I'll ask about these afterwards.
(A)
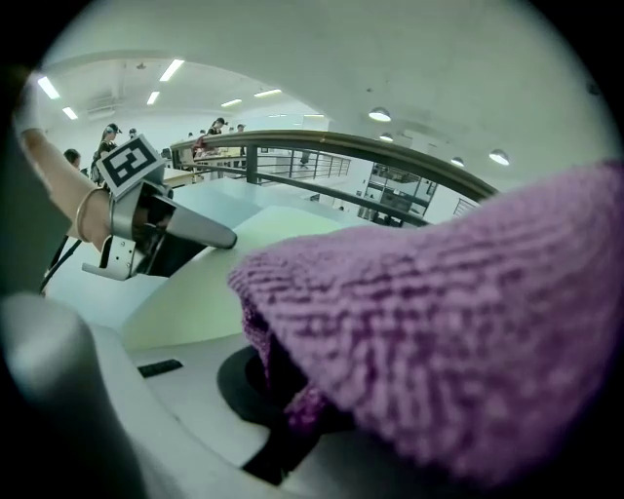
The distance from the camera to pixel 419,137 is 3.836 m.
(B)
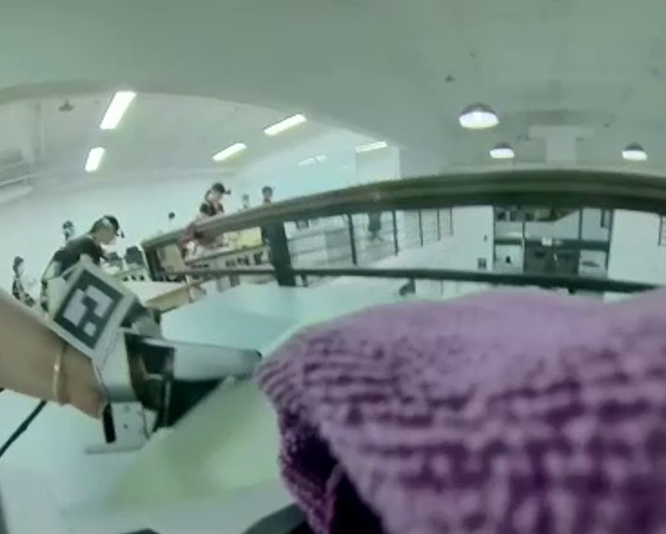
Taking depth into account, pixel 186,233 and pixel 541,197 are 1.393 m apart.
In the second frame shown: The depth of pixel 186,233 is 1.309 m.
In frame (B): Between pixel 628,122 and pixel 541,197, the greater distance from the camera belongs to pixel 628,122.
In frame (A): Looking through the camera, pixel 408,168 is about 0.422 m away.
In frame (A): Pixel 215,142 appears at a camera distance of 0.757 m.
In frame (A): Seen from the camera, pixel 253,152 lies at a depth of 0.704 m.
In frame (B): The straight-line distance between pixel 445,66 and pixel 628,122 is 3.715 m.
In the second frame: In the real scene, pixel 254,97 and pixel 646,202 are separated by 3.173 m, point to point.
